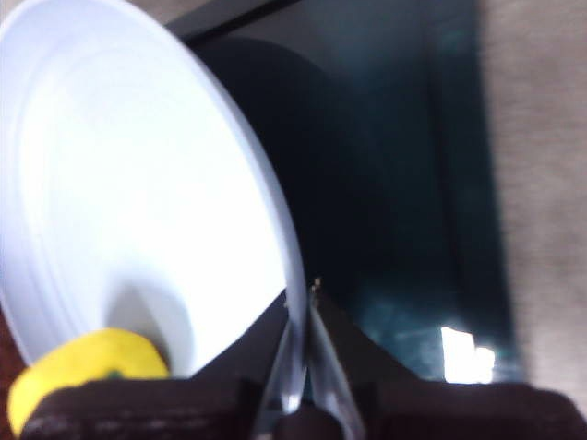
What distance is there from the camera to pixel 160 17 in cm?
16.6

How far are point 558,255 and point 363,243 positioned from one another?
0.055 m

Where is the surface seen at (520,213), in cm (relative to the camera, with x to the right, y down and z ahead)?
(6.3, -0.2, 11.4)

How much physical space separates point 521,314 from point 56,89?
0.194m

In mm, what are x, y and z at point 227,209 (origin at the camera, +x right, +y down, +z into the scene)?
(-24, -4, 151)

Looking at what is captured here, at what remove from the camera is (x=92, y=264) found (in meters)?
0.207

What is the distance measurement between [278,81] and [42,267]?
16.3cm

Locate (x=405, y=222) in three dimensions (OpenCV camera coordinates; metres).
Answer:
(0.035, 0.001, 0.130)

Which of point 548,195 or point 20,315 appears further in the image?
point 20,315

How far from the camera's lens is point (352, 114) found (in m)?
0.131

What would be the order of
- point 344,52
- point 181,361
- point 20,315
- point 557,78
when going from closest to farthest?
1. point 557,78
2. point 344,52
3. point 181,361
4. point 20,315

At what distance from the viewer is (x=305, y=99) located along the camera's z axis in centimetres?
13.8

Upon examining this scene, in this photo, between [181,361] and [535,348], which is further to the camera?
[181,361]

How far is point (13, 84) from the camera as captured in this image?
179 mm

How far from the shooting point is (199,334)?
0.574 feet

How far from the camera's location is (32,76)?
0.578ft

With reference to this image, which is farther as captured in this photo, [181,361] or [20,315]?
[20,315]

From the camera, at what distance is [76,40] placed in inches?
6.19

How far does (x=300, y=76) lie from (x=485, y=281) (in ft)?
0.284

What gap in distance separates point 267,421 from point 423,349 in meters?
0.070

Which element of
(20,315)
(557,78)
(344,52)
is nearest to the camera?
(557,78)

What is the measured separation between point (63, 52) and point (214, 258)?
0.099 m

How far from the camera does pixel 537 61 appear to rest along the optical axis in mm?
107
